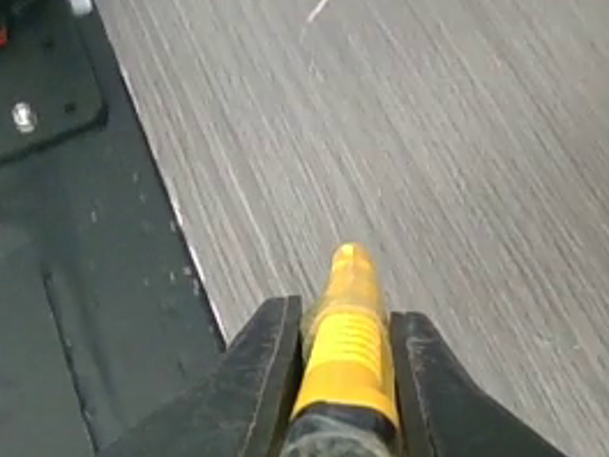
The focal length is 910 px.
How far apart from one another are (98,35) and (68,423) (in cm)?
19.1

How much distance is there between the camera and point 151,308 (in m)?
0.379

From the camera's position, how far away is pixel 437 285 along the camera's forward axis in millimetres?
365

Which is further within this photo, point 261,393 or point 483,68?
point 483,68

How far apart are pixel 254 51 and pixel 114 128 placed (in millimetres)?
74

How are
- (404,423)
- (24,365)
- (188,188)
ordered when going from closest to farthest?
(404,423), (24,365), (188,188)

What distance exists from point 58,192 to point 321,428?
13.25 inches

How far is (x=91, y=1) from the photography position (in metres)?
0.457

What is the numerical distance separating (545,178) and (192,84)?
16.8 cm

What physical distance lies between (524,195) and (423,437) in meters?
0.300

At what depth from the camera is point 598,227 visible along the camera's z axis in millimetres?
365

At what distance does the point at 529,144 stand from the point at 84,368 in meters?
0.209

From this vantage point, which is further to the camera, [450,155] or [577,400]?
[450,155]

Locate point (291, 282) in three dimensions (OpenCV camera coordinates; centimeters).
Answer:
(-0.5, 2.2, 37.5)

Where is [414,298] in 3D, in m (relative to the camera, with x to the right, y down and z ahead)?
(0.045, 0.028, 0.365)

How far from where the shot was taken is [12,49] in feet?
1.449

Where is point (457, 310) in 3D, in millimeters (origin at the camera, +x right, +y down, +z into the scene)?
(62, 33, 360)

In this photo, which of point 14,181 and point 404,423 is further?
point 14,181

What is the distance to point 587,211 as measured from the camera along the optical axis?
1.210 feet

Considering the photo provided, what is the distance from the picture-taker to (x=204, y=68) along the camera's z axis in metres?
0.428

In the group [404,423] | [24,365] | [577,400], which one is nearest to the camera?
[404,423]

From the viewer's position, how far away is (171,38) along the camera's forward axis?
439 millimetres

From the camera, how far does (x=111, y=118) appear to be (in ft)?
1.388
